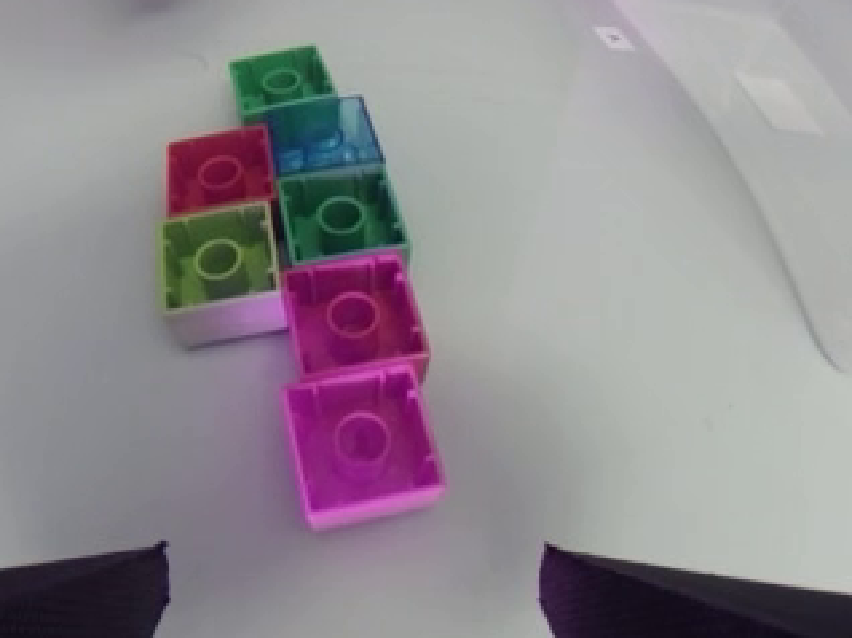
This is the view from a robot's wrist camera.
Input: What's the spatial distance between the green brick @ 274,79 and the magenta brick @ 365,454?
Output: ~13.4 cm
